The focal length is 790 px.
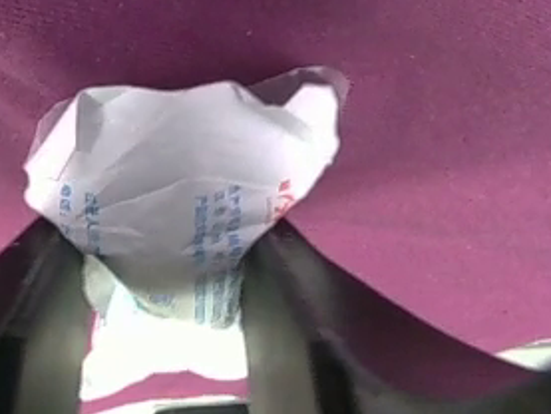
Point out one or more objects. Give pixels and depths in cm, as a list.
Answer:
- crumpled white packet (185, 164): 10.5 cm

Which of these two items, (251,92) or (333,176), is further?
(333,176)

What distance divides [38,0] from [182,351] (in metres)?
0.072

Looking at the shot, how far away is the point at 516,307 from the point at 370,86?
106mm

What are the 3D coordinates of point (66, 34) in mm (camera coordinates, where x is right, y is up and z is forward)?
(-28, 23, 100)

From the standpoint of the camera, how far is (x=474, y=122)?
4.93 inches

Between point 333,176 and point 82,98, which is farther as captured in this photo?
point 333,176

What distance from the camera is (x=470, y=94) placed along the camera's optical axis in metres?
0.118

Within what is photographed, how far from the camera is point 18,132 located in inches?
4.75

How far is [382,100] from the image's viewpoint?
0.119 m

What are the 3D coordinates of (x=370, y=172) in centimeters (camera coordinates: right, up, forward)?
(1.6, 0.6, 13.8)

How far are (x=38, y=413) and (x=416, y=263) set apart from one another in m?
0.106

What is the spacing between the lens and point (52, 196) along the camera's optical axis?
0.109 metres

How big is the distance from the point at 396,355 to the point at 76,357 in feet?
0.178

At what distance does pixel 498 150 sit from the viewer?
0.133 m

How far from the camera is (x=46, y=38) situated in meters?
0.101

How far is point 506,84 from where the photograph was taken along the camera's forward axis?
0.117m

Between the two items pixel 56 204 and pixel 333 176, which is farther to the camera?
pixel 333 176
